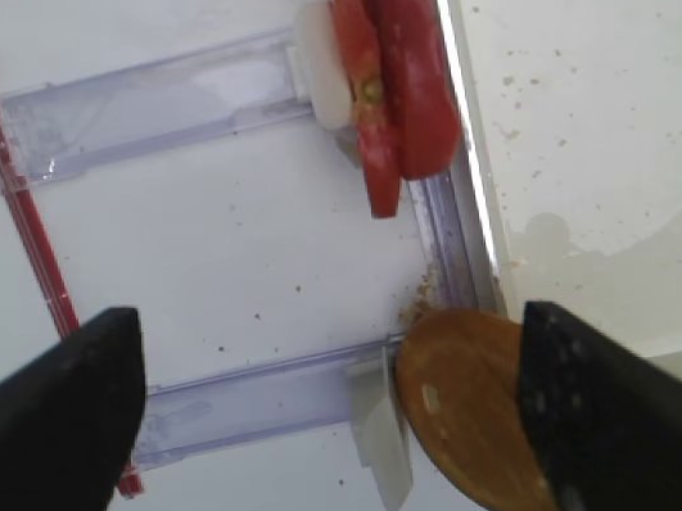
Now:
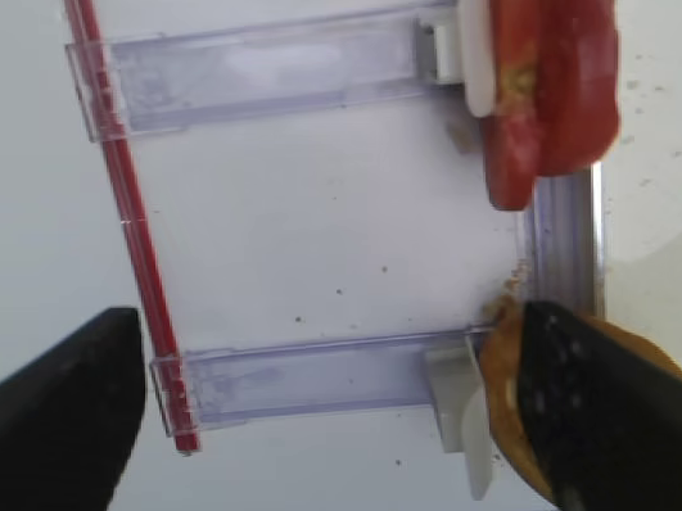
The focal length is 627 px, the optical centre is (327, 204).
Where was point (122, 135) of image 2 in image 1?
[23, 186]
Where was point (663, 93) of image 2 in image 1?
[535, 87]
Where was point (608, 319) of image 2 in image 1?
[522, 314]
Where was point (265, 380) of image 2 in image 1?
[197, 414]
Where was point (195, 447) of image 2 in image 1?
[138, 489]
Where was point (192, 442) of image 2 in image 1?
[133, 484]
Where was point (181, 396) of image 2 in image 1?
hidden
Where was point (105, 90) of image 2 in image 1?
[1, 144]
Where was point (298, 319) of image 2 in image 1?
[221, 348]
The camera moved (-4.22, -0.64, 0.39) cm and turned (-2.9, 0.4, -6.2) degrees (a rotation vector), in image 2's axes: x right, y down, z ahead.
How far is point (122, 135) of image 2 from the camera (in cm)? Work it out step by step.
Same point in image 1: (23, 186)
Lens distortion: small
Without the rotation = (23, 186) rotated by (2.9, -0.4, 6.2) degrees = (22, 121)
Parallax in x = 22 − 122 = -100 px
Pixels from centre = 22 − 327 = -305 px
Depth = (focal length × move right − pixels from centre × move ahead) ÷ parallax = (627 × (-4.22) − (-305) × 0.39) ÷ (-100) = (-2645.94 − (-118.95)) ÷ (-100) = -2526.99 ÷ (-100) = 25.3 cm
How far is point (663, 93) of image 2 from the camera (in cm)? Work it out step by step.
Same point in image 1: (535, 87)
Lens distortion: small
Without the rotation = (535, 87) rotated by (2.9, -0.4, 6.2) degrees = (545, 77)
Parallax in x = 545 − 663 = -118 px
Pixels from centre = 545 − 327 = 218 px
Depth = (focal length × move right − pixels from centre × move ahead) ÷ parallax = (627 × (-4.22) − 218 × 0.39) ÷ (-118) = (-2645.94 − 85.02) ÷ (-118) = -2730.96 ÷ (-118) = 23.1 cm
